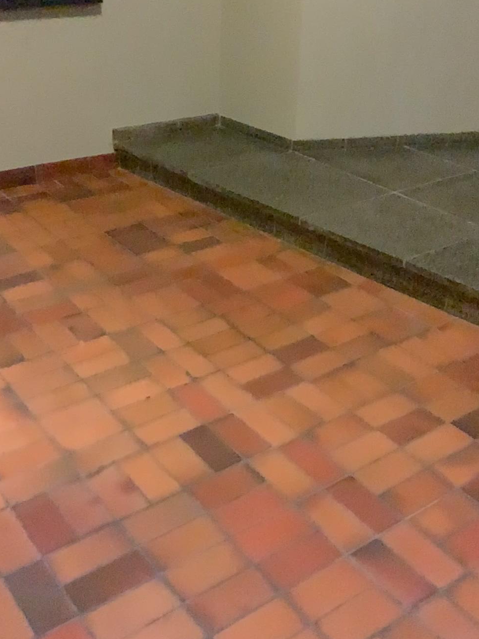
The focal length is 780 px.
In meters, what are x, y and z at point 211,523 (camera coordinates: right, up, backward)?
(-0.07, -0.51, -2.01)

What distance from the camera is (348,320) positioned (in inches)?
115

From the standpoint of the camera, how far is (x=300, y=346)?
2.75 meters

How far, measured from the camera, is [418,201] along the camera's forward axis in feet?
11.7

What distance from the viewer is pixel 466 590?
185 cm

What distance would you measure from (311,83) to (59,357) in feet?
7.09

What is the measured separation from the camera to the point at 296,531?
1.99 meters

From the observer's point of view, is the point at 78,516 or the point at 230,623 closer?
the point at 230,623

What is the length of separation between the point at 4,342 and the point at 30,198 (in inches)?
51.9

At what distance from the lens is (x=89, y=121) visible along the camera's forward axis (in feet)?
13.5

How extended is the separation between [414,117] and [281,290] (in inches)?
68.7

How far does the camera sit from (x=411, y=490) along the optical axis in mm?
2130

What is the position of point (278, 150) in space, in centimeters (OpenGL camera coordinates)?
(21, 90, -412)

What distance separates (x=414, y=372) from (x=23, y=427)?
1.26m

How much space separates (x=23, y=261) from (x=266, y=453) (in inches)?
60.0

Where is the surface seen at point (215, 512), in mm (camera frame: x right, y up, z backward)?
(-62, -493, -2045)

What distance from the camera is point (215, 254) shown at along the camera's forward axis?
3370mm

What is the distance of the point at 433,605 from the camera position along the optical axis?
1.81m

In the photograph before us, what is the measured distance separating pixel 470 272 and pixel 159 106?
214 centimetres
